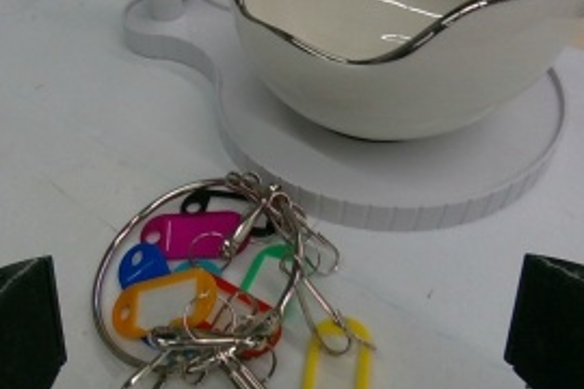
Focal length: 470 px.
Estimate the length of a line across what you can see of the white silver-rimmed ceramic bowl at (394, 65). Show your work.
Real span ≈ 10.7 cm
Opposite edges: (256, 68), (548, 68)
Span in pixels = 548 - 256 = 292 px
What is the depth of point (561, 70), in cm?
25.2
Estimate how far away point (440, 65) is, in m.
0.15
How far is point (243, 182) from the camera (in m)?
0.20
